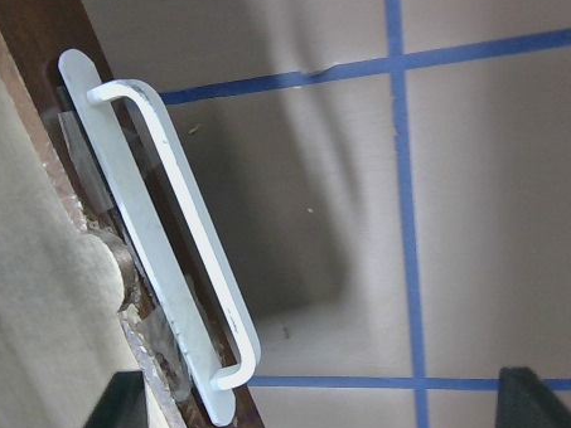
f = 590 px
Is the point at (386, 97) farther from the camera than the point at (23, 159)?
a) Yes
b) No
a
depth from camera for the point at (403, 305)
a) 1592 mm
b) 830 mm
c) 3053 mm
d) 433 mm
d
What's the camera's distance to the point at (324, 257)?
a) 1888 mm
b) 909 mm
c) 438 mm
c
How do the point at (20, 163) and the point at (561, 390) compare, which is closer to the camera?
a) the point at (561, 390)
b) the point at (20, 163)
b
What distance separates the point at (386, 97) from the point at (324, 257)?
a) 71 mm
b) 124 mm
b
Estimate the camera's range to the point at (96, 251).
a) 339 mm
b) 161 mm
a
